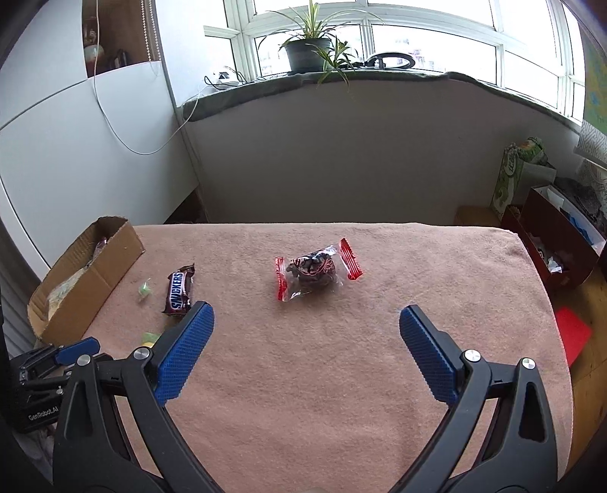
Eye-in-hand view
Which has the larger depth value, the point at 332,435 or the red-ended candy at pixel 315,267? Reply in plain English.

For the point at 332,435 versus the red-ended candy at pixel 315,267, the deeper object is the red-ended candy at pixel 315,267.

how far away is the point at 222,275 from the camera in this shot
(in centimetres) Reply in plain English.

The camera sees the point at 222,275 at a depth of 26.9 centimetres.

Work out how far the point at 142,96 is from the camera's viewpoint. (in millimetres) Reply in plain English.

The point at 142,96 sits 477 millimetres from the camera.

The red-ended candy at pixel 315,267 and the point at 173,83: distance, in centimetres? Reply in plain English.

A straight line from the red-ended candy at pixel 315,267 to the point at 173,83 would be 81.6 centimetres long.

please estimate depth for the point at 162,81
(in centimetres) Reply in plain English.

Relative to the camera, the point at 162,81 sits at a depth of 53.8 centimetres.

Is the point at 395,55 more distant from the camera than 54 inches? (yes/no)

No.

